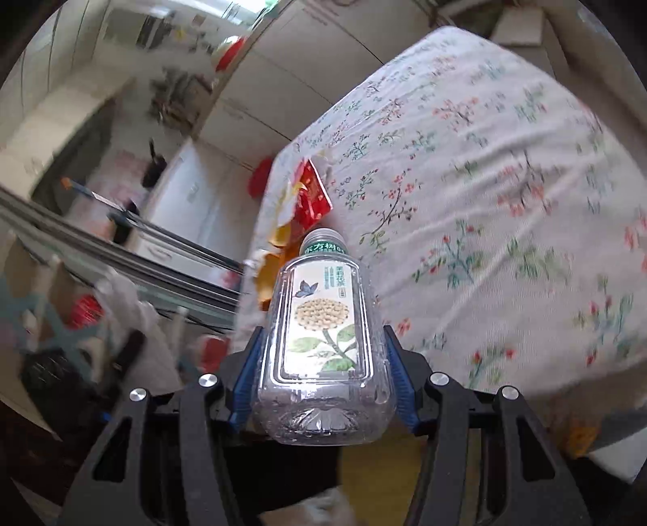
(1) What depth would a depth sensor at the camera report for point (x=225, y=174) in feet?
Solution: About 4.8ft
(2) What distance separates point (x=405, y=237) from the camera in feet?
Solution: About 0.6ft
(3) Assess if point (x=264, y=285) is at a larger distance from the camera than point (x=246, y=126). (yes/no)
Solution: No
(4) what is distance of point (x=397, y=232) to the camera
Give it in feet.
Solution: About 0.6ft
